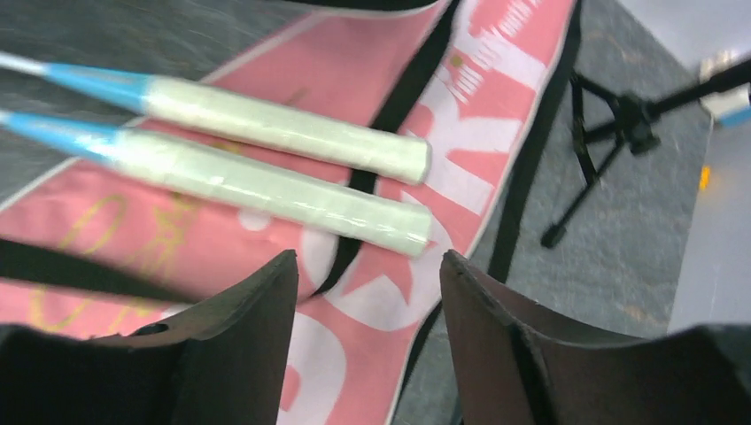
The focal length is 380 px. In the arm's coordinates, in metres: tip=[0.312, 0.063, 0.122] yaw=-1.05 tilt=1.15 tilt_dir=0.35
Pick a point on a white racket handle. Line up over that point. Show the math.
White racket handle: pixel (210, 110)
Going straight down, the gripper lands at: (322, 272)
Error right in the image ≈ -0.067 m
Error up in the image ≈ 0.084 m
Image right, in the arm's axes = (cos(yaw), sin(yaw)) = (cos(-1.05), sin(-1.05)) = (0.498, -0.867)
Image up, in the arm's axes = (-sin(yaw), cos(yaw)) = (0.867, 0.498)
Move = error right × image right + error up × image up = -0.067 × (0.498, -0.867) + 0.084 × (0.867, 0.498) = (0.039, 0.100) m
Goal = tip + move = (0.312, 0.063) + (0.039, 0.100) = (0.351, 0.163) m
Length of the move = √(0.039² + 0.100²) = 0.107 m
Lined up before moving (within 0.02 m)? 0.107 ≥ 0.02, so no
